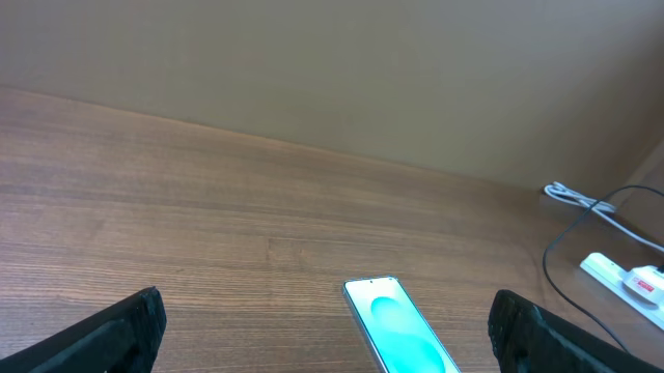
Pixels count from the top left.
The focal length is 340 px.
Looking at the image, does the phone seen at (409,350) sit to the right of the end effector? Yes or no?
Yes

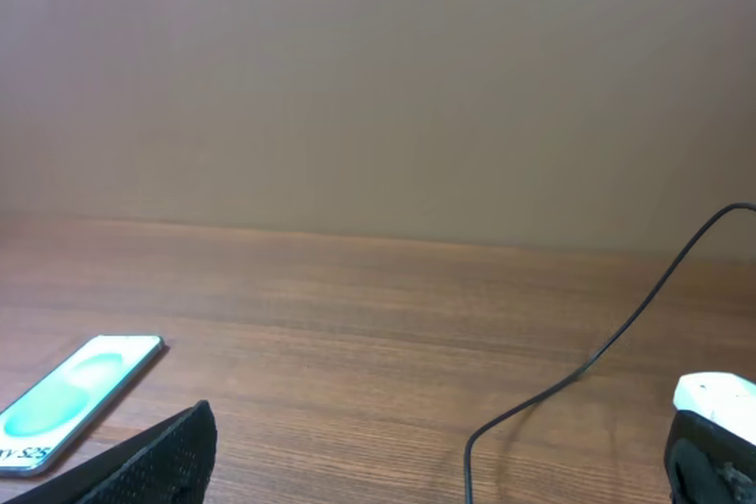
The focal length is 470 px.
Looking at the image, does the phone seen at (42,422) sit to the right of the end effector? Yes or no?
No

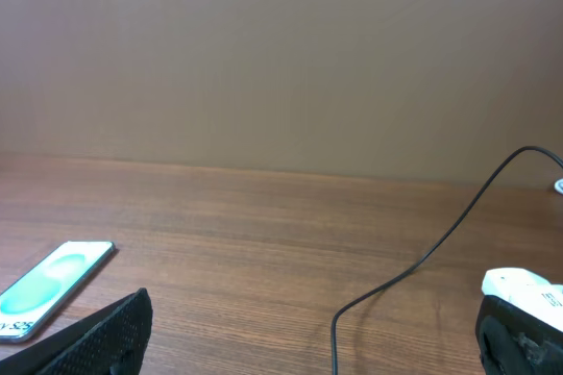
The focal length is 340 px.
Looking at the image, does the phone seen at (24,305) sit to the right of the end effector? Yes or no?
No

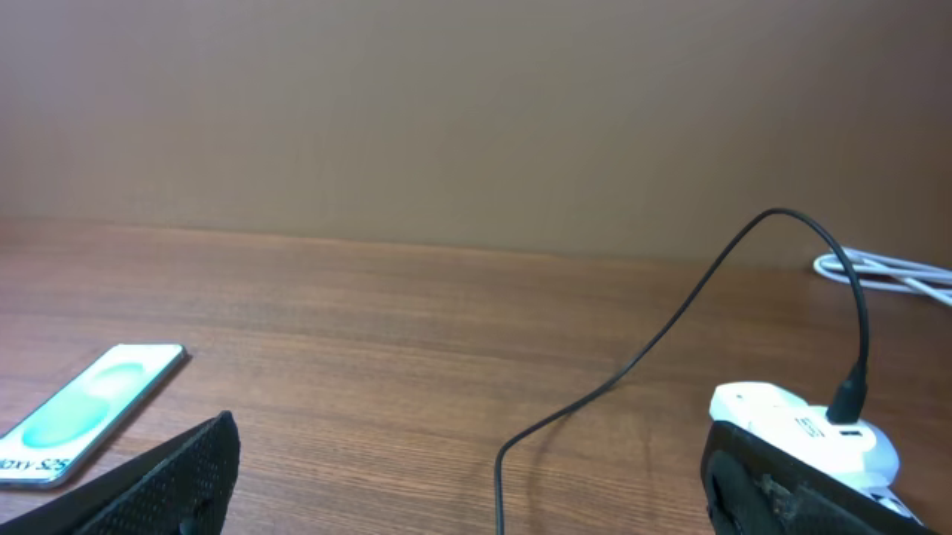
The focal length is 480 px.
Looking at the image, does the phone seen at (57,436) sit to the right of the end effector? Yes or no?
No

